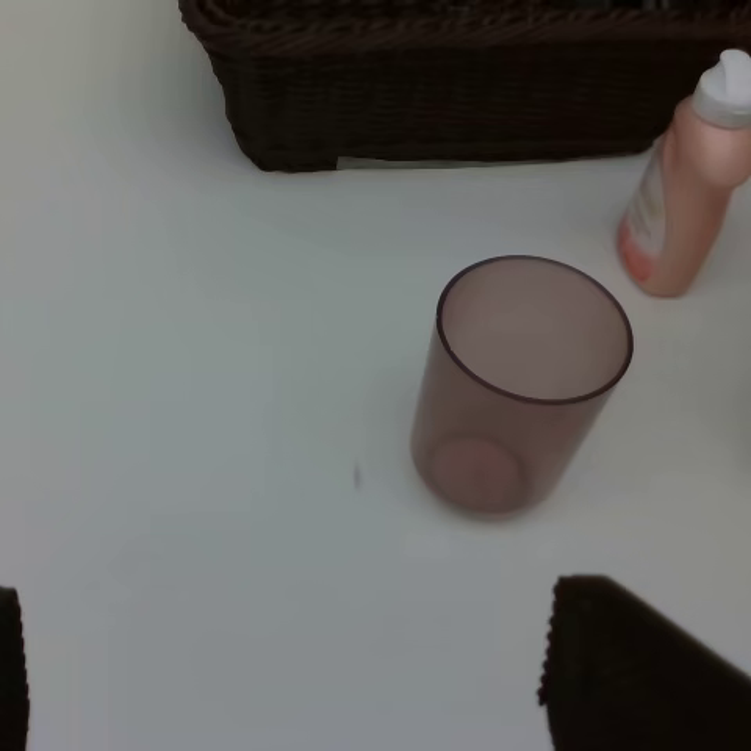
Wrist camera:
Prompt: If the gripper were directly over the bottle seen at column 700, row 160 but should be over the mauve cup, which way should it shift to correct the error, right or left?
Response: left

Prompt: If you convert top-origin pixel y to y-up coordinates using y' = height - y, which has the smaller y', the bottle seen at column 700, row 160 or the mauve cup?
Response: the mauve cup

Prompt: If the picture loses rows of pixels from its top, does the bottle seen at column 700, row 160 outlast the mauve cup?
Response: no

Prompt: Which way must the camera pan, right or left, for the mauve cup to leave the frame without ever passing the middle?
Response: left

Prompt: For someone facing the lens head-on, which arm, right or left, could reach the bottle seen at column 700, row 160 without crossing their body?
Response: left

